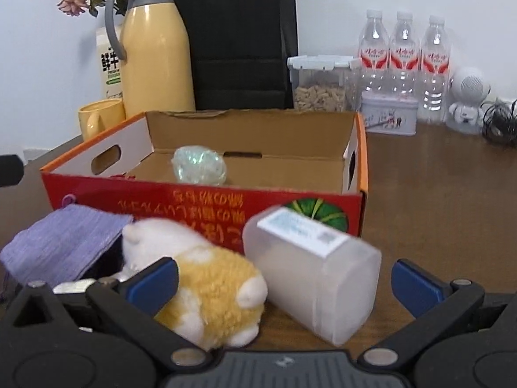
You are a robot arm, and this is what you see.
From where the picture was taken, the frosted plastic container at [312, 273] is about 17.8 centimetres away.
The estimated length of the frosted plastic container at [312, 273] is 9.5 centimetres.
